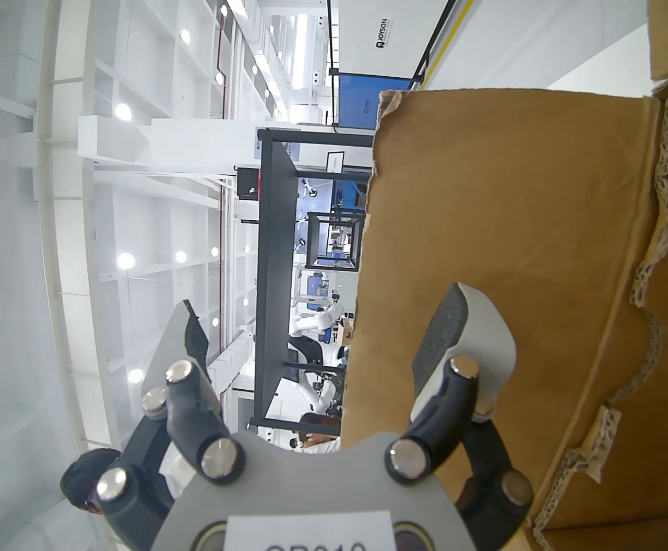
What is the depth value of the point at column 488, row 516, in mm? 61 mm
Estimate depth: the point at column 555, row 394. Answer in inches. 4.7 in
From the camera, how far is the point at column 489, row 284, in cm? 11.9 cm
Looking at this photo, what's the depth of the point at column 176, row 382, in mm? 77 mm
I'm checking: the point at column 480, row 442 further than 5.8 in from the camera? no
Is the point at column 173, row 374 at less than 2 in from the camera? no
